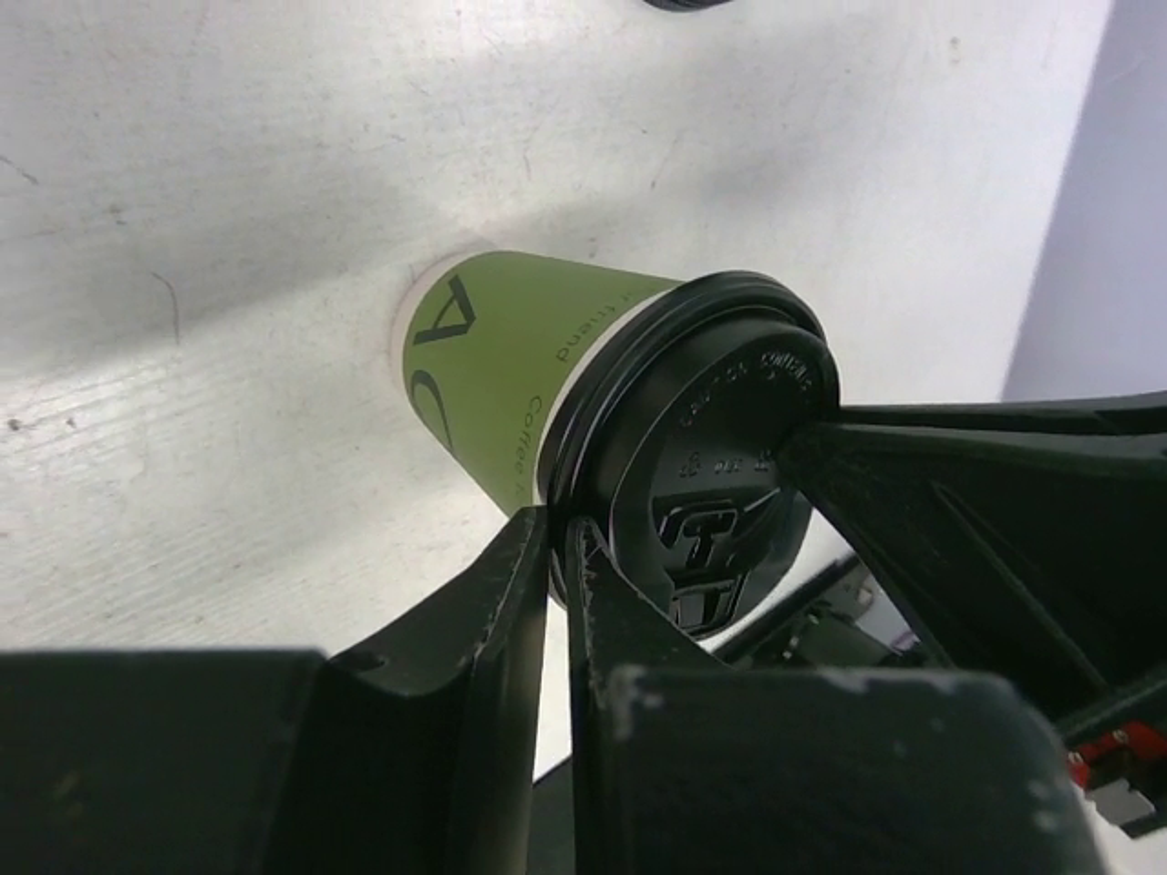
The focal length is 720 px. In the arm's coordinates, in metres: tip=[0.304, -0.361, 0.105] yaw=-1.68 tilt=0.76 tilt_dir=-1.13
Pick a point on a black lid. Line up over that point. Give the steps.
Black lid: pixel (662, 438)
Spot straight below the gripper: (499, 483)
Error right in the image ≈ 0.021 m
Error up in the image ≈ 0.018 m
Image right, in the arm's axes = (cos(yaw), sin(yaw)) = (cos(-1.68), sin(-1.68)) = (-0.109, -0.994)
Image up, in the arm's axes = (-sin(yaw), cos(yaw)) = (0.994, -0.109)
Move = error right × image right + error up × image up = 0.021 × (-0.109, -0.994) + 0.018 × (0.994, -0.109) = (0.016, -0.023) m
Goal = tip + move = (0.304, -0.361) + (0.016, -0.023) = (0.320, -0.384) m
Distance to move = √(0.016² + (-0.023)²) = 0.028 m
Lined up before moving (within 0.02 m)? 0.028 ≥ 0.02, so no
